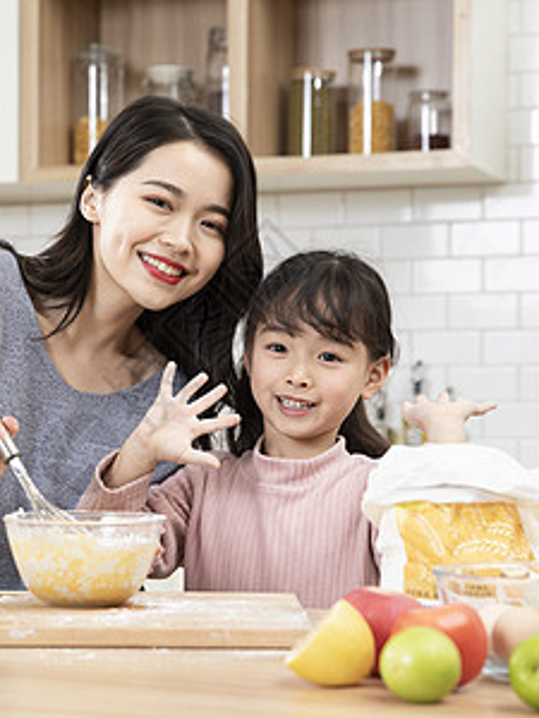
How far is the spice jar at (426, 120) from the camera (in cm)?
331.6
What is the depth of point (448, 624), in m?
1.174
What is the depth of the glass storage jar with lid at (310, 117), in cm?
337.5
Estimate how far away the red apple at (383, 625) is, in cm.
125.4
